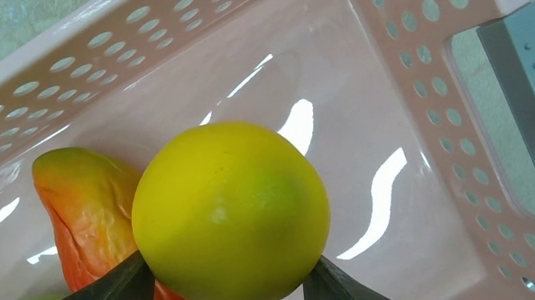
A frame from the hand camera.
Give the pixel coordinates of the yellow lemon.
(231, 213)
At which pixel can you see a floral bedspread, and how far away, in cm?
I can't see the floral bedspread here.
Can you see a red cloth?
No.
